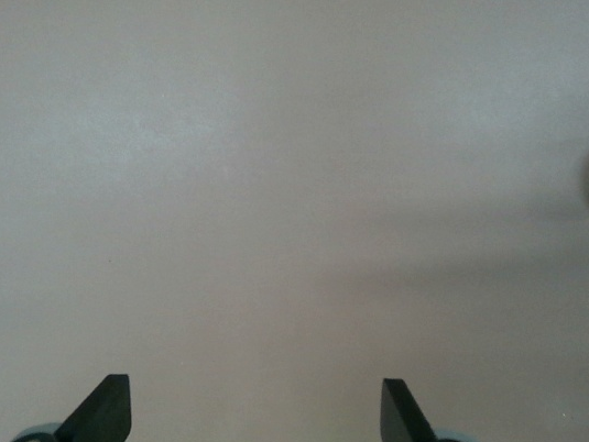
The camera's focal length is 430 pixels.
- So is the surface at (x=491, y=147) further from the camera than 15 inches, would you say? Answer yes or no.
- Yes.
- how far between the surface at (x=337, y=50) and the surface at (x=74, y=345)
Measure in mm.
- 598 millimeters.
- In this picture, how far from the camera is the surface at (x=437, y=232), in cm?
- 64.2 centimeters.
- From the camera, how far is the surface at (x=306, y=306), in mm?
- 651 millimeters.
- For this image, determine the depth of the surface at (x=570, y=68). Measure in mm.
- 617 millimeters.
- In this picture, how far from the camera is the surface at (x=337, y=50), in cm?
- 60.7 centimeters.
